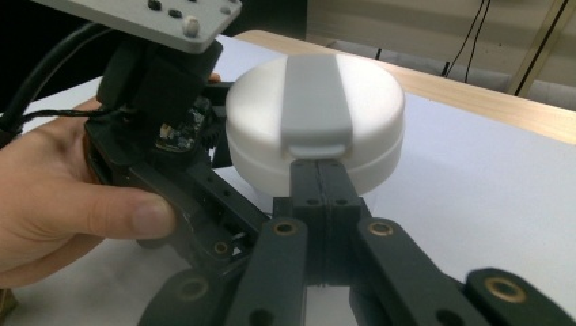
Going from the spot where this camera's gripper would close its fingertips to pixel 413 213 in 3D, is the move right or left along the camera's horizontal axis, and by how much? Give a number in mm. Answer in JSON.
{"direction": "right", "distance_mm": 84}

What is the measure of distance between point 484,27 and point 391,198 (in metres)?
1.300

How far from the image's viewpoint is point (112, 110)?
12.4 centimetres

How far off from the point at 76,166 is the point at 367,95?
13.1 cm

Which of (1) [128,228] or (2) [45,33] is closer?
(1) [128,228]

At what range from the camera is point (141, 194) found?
10.9 cm

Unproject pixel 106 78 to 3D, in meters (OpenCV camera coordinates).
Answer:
(-0.068, -0.032, 0.111)

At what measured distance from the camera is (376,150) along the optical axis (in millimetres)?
96

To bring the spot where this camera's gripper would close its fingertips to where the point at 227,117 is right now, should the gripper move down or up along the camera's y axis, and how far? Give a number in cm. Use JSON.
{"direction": "up", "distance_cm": 2.3}

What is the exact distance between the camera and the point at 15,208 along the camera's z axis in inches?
4.46

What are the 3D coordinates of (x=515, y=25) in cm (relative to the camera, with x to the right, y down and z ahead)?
(86.0, -51.9, 110.6)

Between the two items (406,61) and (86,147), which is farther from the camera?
(406,61)

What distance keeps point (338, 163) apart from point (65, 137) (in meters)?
0.128

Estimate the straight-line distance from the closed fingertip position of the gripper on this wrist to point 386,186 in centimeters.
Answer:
14.3

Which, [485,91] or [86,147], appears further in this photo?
[485,91]

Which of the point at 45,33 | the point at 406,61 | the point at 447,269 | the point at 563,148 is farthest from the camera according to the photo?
the point at 406,61

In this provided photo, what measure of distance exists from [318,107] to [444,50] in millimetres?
1448

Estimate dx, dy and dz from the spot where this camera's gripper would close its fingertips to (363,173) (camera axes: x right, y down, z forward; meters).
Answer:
(0.017, -0.003, -0.014)

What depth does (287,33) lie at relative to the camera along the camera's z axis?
4.020 feet

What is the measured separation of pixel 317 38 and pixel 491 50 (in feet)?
2.701

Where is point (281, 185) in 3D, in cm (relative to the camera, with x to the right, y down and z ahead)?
(-0.2, 0.8, 10.3)

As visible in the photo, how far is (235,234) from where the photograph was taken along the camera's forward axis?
0.119 meters

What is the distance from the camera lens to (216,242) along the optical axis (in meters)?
0.107

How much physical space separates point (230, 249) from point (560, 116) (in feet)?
1.315

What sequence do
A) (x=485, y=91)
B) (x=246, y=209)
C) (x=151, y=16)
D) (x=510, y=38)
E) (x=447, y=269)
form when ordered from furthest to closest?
(x=510, y=38) → (x=485, y=91) → (x=447, y=269) → (x=246, y=209) → (x=151, y=16)

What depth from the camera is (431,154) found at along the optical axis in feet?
0.855

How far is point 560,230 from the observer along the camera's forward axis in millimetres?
199
